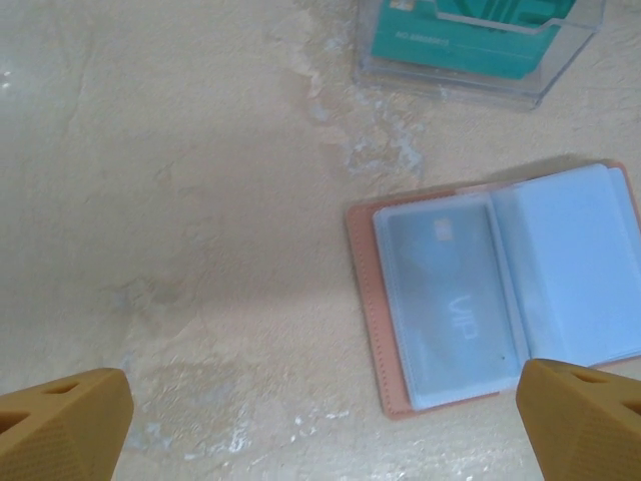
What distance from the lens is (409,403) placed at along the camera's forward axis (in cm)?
18.9

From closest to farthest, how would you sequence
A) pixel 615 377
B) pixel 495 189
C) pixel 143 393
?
pixel 615 377, pixel 143 393, pixel 495 189

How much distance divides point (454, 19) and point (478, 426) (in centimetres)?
19.5

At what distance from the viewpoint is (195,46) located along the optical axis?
200mm

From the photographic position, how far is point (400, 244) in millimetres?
189

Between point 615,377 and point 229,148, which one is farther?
point 229,148

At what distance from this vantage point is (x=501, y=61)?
200mm

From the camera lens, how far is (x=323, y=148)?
0.658 ft

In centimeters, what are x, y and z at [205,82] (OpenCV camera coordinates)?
(-5.6, -7.9, 19.8)

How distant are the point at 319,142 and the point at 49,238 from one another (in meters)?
0.137

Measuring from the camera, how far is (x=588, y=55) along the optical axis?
0.744ft

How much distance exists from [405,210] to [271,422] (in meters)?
0.118

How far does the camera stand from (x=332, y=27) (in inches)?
8.26

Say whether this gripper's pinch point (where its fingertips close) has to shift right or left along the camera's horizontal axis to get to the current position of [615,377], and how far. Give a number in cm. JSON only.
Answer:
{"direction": "right", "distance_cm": 5.9}

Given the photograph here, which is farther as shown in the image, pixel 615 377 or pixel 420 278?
pixel 420 278

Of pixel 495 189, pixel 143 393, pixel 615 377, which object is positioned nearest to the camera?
pixel 615 377

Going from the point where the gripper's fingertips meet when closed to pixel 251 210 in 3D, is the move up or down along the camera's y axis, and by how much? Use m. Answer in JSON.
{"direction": "up", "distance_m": 0.048}

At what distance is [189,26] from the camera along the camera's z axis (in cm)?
20.0

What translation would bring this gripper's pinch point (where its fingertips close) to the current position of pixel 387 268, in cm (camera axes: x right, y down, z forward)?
(3.3, -2.0, 9.5)

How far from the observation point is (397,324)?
188mm

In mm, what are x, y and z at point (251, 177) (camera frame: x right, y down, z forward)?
(-32, -30, 194)

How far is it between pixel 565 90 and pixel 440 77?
7.6cm

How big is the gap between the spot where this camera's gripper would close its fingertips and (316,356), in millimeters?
96

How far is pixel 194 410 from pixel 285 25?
0.650ft

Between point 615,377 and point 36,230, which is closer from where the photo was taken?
point 615,377

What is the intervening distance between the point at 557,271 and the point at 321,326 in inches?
4.81

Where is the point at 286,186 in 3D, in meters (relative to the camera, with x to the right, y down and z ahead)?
(-0.015, -0.026, 0.196)
